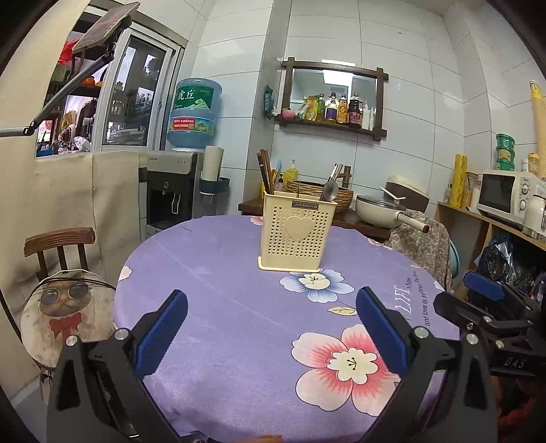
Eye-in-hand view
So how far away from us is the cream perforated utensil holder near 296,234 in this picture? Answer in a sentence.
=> It's roughly 0.413 meters from the lens.
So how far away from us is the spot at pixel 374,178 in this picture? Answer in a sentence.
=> It's roughly 1.299 meters from the lens.
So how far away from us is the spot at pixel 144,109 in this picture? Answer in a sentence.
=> It's roughly 0.912 meters from the lens.
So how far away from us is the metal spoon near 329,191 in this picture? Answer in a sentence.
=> It's roughly 0.431 meters from the lens.
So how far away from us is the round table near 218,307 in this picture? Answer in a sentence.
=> It's roughly 0.292 meters from the lens.
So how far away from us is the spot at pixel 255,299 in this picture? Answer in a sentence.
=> It's roughly 0.326 meters from the lens.
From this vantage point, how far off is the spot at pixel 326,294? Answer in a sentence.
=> It's 0.361 meters away.
